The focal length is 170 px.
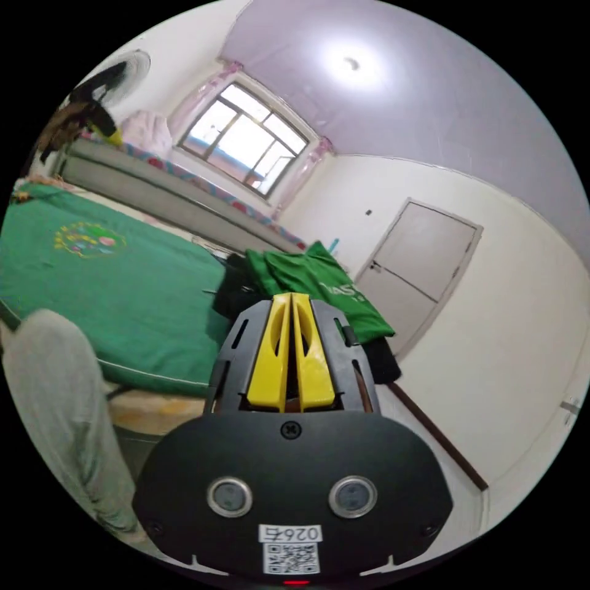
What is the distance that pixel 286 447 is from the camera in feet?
0.129

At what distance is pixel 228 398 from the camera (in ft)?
0.191

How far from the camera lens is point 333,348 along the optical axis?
0.259ft

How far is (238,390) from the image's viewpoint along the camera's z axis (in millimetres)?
61

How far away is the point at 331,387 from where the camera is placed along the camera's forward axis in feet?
0.206

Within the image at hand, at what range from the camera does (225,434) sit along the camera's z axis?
0.136ft

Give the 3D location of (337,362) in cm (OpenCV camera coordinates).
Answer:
(1.9, 2.9, 7.2)

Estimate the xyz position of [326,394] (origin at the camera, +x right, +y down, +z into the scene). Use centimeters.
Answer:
(1.3, 3.7, 6.1)

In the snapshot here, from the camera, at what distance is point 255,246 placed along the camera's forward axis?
1.927m

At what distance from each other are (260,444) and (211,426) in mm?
17

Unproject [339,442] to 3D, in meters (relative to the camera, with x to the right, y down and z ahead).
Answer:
(0.014, 0.043, 0.040)

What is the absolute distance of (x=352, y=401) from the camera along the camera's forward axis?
0.186 feet

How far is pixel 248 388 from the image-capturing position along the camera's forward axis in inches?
2.51
